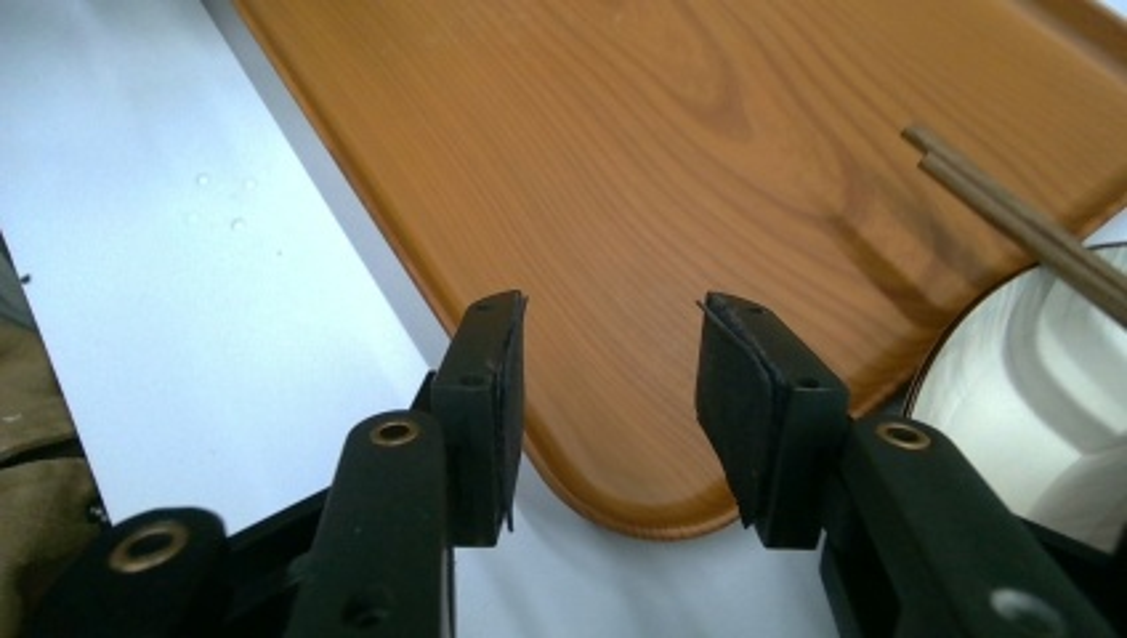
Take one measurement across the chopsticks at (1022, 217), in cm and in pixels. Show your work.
True size ~ 1.1 cm
Edge pixels: (1007, 238), (1033, 204)
Apparent size = sqrt((1033 - 1007)**2 + (238 - 204)**2) = 43 px
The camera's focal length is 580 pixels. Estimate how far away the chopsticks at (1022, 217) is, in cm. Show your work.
Distance = focal length * true size / apparent size = 580 * 1.1 / 43 = 14.8 cm
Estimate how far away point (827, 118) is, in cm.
19.8
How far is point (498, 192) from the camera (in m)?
0.18
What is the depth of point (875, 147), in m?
0.19
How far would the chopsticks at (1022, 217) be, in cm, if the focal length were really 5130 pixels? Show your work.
Distance = focal length * true size / apparent size = 5130 * 1.1 / 43 = 131.2 cm
